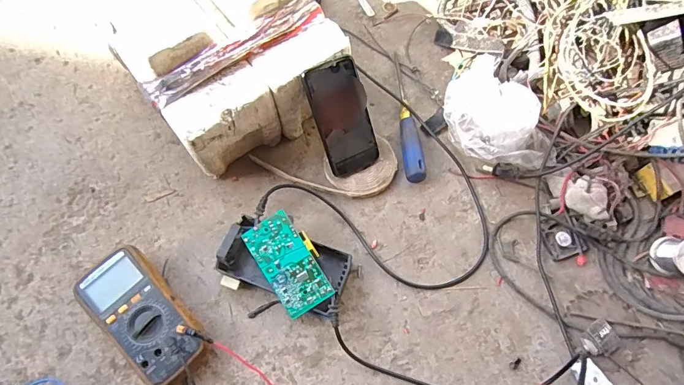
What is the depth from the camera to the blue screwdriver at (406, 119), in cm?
67.9
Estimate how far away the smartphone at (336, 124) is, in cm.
60.1
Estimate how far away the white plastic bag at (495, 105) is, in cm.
64.8
